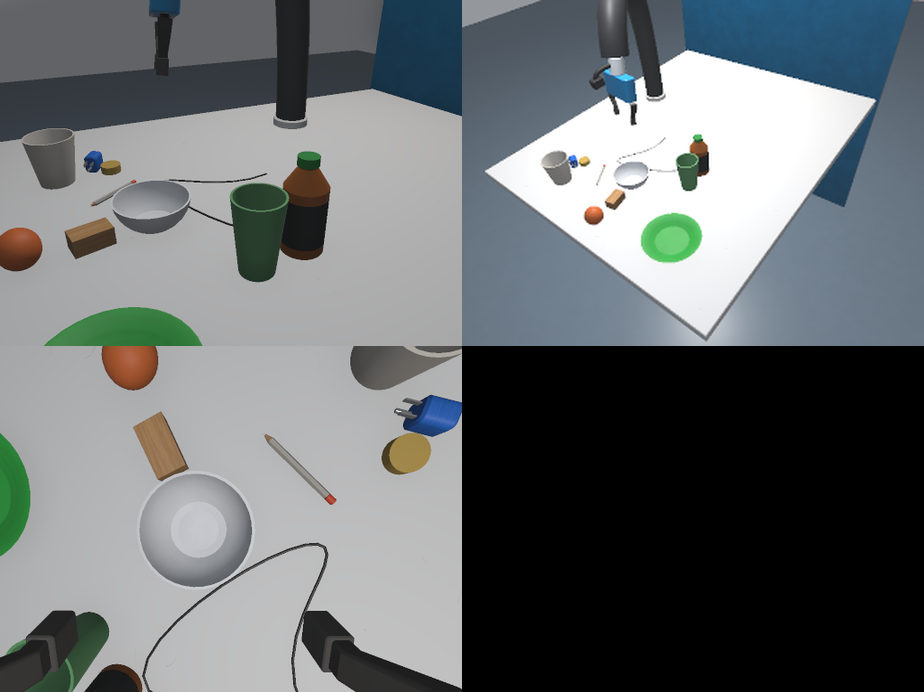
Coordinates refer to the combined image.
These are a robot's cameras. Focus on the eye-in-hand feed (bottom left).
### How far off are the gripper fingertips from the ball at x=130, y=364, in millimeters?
~275 millimeters

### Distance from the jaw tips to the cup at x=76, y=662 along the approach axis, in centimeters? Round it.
~13 centimeters

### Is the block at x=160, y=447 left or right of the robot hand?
left

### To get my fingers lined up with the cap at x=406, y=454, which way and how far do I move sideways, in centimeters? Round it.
right 22 centimeters

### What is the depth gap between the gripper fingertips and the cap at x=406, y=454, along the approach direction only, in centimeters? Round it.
~20 centimeters

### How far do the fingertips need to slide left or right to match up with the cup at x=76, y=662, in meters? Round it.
left 0.11 meters

